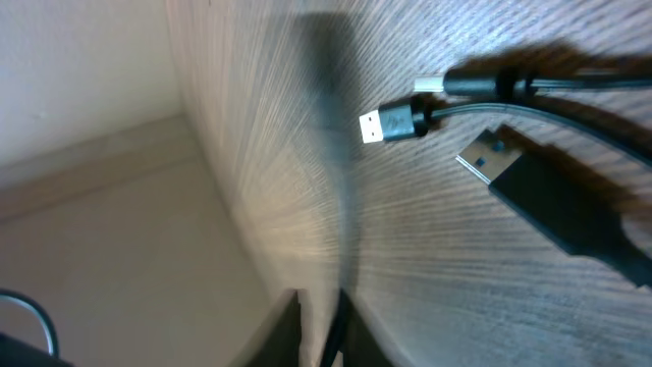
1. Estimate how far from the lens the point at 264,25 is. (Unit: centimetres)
around 20.3 centimetres
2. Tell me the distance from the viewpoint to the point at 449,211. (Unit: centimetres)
around 12.8 centimetres
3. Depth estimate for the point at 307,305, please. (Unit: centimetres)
around 44.2 centimetres
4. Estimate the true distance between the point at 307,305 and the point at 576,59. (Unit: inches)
around 16.7 inches
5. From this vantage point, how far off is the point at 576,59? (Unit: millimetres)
around 72 millimetres
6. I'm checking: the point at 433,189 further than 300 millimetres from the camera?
no
